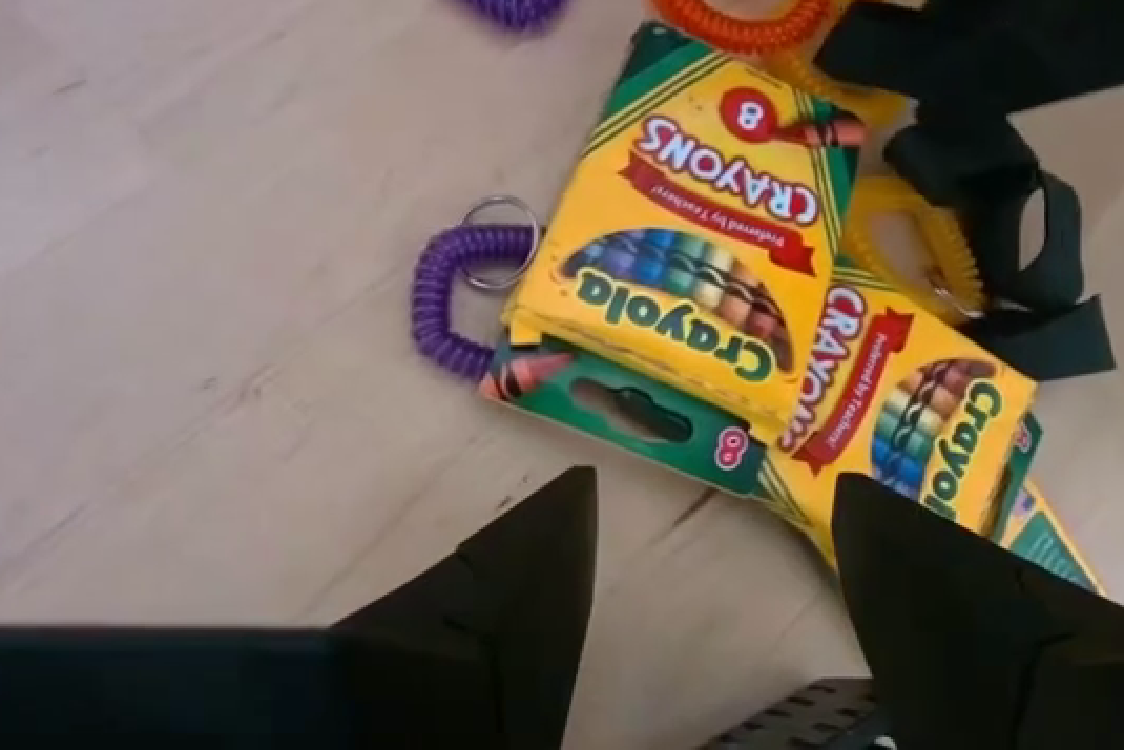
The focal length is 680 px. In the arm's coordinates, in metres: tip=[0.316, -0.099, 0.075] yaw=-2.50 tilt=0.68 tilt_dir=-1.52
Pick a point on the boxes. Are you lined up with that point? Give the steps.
Boxes: at (694, 204)
Going straight down, the gripper lands at: (574, 504)
Error right in the image ≈ 0.022 m
Error up in the image ≈ 0.075 m
Image right, in the arm's axes = (cos(yaw), sin(yaw)) = (cos(-2.50), sin(-2.50)) = (-0.801, -0.598)
Image up, in the arm's axes = (-sin(yaw), cos(yaw)) = (0.598, -0.801)
Move = error right × image right + error up × image up = 0.022 × (-0.801, -0.598) + 0.075 × (0.598, -0.801) = (0.027, -0.073) m
Goal = tip + move = (0.316, -0.099) + (0.027, -0.073) = (0.343, -0.172) m
Length of the move = √(0.027² + (-0.073)²) = 0.078 m
Lined up (within 0.02 m)? 0.078 ≥ 0.02, so no
